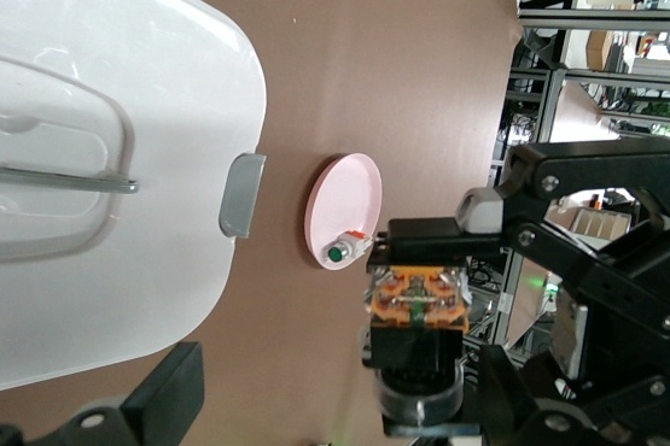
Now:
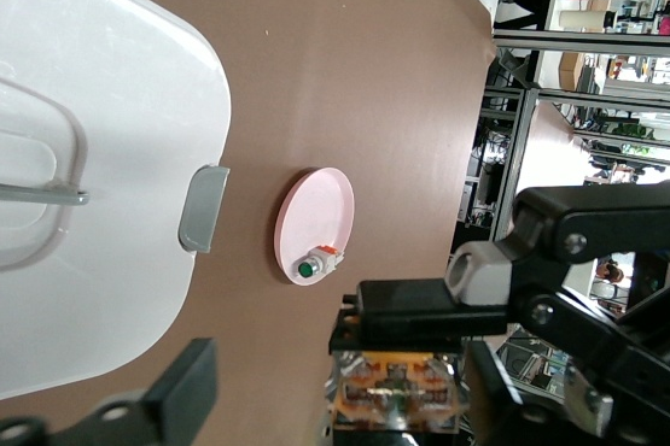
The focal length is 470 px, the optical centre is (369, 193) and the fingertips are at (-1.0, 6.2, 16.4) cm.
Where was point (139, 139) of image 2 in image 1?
[181, 129]
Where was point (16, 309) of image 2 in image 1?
[73, 292]
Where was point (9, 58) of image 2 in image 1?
[63, 55]
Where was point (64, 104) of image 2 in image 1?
[113, 97]
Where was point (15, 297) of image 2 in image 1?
[72, 280]
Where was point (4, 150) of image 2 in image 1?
[61, 142]
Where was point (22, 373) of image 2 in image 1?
[77, 352]
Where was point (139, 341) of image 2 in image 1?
[184, 323]
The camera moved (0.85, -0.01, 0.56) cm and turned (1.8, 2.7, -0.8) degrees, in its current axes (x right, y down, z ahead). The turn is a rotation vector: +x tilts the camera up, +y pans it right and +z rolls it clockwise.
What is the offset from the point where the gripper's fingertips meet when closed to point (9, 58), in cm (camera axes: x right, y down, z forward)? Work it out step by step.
Match in image 1: (63, 55)
Lens distortion: small
Corrected for the turn = (63, 55) rotated by (-1.8, -2.7, 0.8) degrees = (35, 62)
Disparity in x = 35 − 9 = 26 px
Pixels from centre = 35 − 369 = -334 px
Depth = (focal length × move right − pixels from centre × move ahead) ÷ disparity = (470 × 0.85 − (-334) × 0.56) ÷ 26 = (399.5 − (-187.04)) ÷ 26 = 586.54 ÷ 26 = 22.6 cm
Right of the camera ≈ -17.6 cm
Down from the camera ≈ -6.6 cm
Offset = (right, down, depth) − fingertips = (-17.6, -6.6, 22.6) − (-1.0, 6.2, 16.4) = (-16.6, -12.8, 6.2) cm
Is that point where the fingertips would close? no
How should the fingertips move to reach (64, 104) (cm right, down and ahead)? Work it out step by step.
Match in image 1: (113, 97)
Lens distortion: small
Corrected for the turn = (113, 97) rotated by (-1.8, -2.7, 0.8) degrees = (87, 106)
Disparity in x = 87 − 64 = 23 px
Pixels from centre = 87 − 369 = -282 px
Depth = (focal length × move right − pixels from centre × move ahead) ÷ disparity = (470 × 0.85 − (-282) × 0.56) ÷ 23 = (399.5 − (-157.92)) ÷ 23 = 557.42 ÷ 23 = 24.2 cm
Right of the camera ≈ -15.9 cm
Down from the camera ≈ -4.7 cm
Offset = (right, down, depth) − fingertips = (-15.9, -4.7, 24.2) − (-1.0, 6.2, 16.4) = (-14.9, -10.9, 7.8) cm
Is that point where the fingertips would close? no
